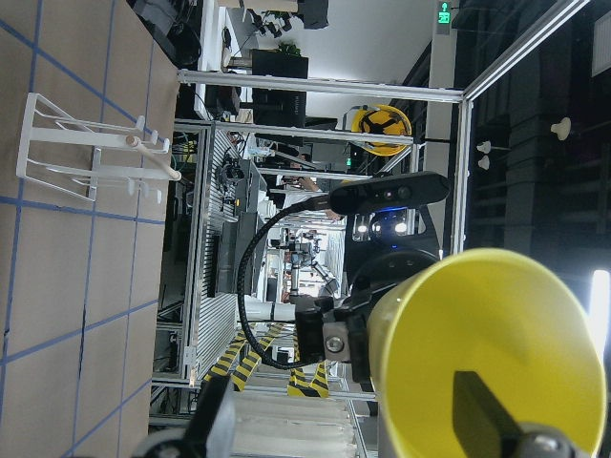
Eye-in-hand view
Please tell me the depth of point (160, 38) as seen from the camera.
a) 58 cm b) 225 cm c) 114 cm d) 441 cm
c) 114 cm
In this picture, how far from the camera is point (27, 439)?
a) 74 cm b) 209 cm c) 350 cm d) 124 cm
a) 74 cm
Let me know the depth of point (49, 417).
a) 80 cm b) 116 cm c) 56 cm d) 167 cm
a) 80 cm
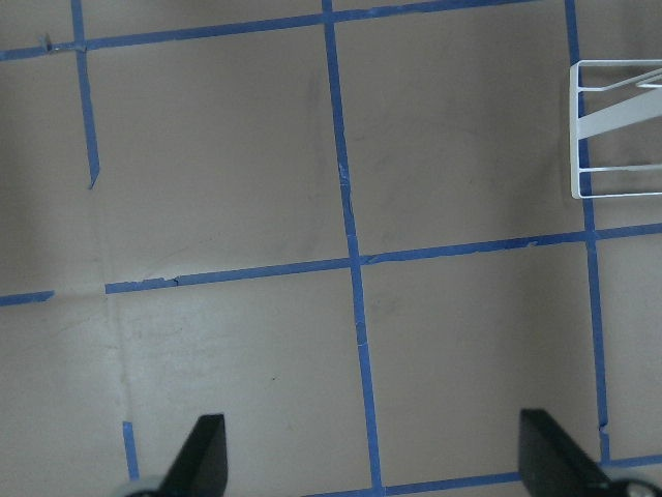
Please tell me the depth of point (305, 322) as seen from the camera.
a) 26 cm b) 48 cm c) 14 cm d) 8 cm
b) 48 cm
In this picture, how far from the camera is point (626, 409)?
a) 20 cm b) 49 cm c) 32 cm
b) 49 cm
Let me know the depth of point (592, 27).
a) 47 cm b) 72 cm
a) 47 cm
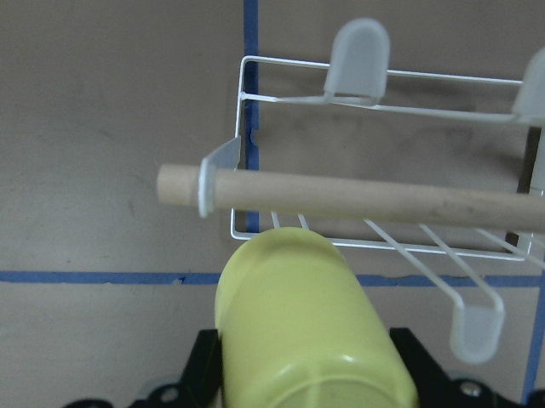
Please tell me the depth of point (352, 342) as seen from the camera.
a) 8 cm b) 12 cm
b) 12 cm
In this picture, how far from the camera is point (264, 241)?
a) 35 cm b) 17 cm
b) 17 cm
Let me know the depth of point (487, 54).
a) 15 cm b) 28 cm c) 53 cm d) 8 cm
b) 28 cm
